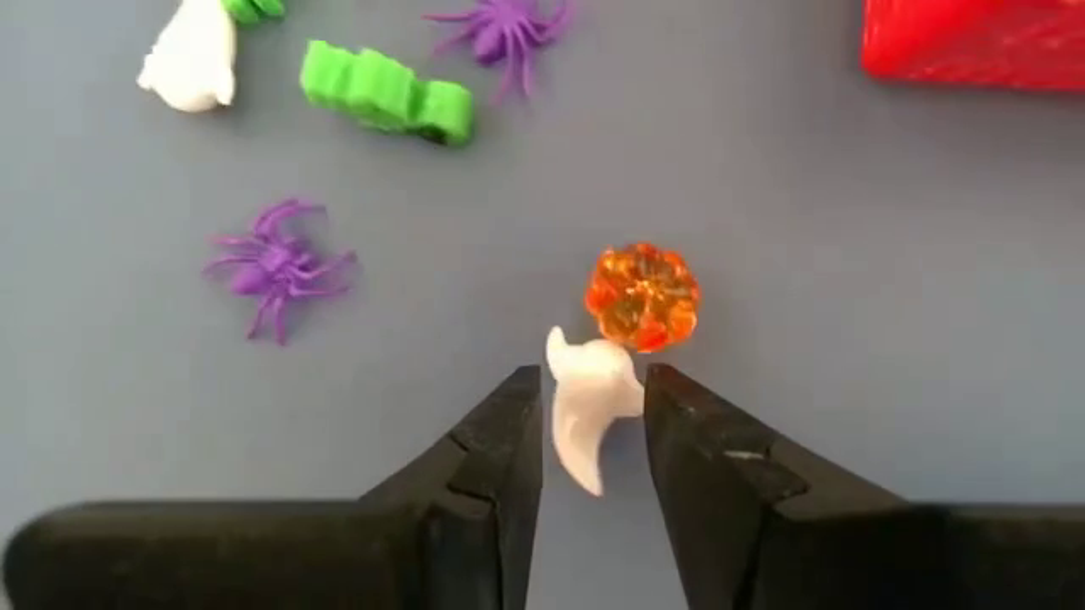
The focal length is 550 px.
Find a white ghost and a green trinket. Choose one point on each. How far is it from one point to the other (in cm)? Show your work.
White ghost: at (592, 407), depth ≈ 11.8 cm
Green trinket: at (387, 88), depth ≈ 11.0 cm
Gap in the image plane ≈ 7.8 cm
Depth gap = 11.8 - 11.0 = 0.8 cm
Straight-line distance = √(gap in the image plane² + depth gap²) = √(7.8² + 0.8²) = 7.8 cm
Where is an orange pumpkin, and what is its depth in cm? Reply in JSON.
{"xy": [643, 293], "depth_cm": 11.1}
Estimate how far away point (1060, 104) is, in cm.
12.1
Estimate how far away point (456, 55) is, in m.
0.125
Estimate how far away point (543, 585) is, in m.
0.123
